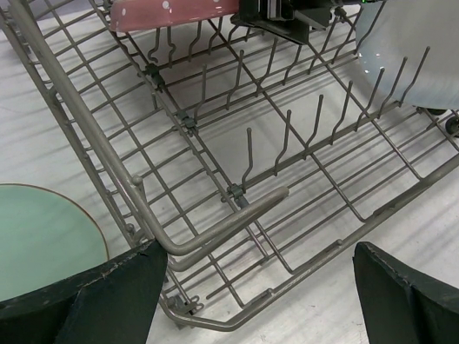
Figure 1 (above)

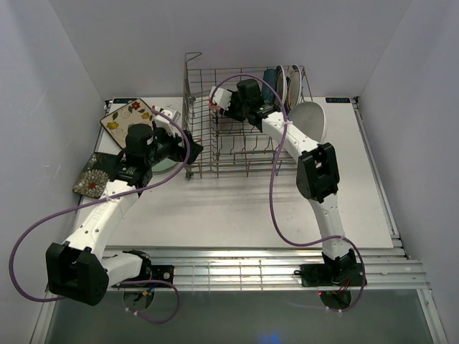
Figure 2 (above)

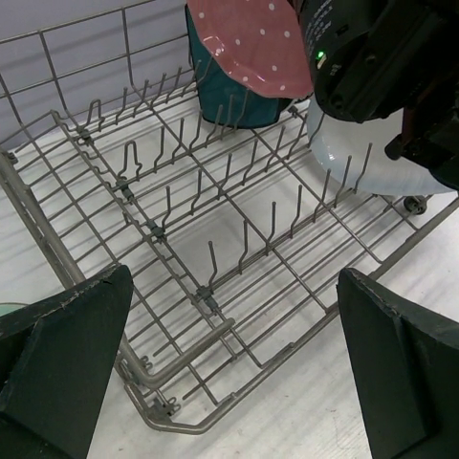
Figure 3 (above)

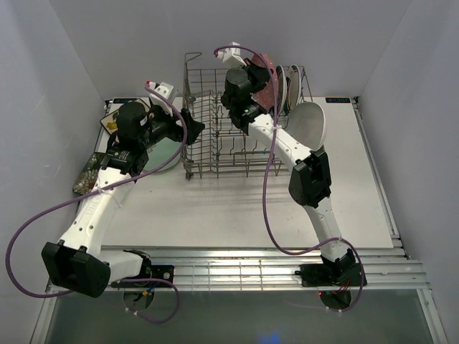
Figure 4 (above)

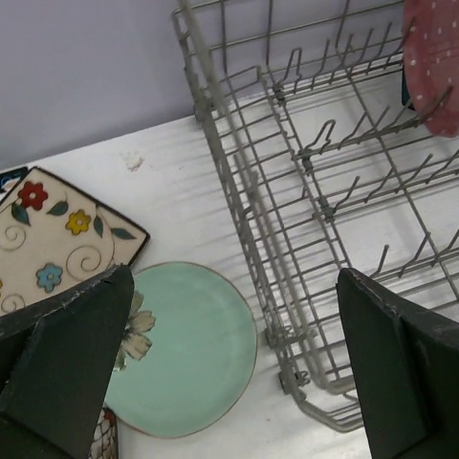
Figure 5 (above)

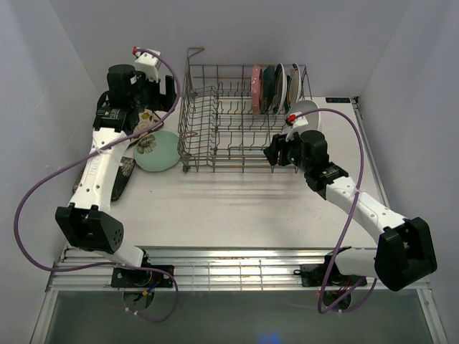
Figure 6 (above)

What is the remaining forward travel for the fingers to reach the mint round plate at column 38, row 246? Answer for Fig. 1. Moving straight along its axis, the tool tip reaches the level of the mint round plate at column 38, row 246 after 10.8 cm.
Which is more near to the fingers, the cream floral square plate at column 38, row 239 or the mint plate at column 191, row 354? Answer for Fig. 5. Of the mint plate at column 191, row 354 and the cream floral square plate at column 38, row 239, the fingertips are closer to the mint plate.
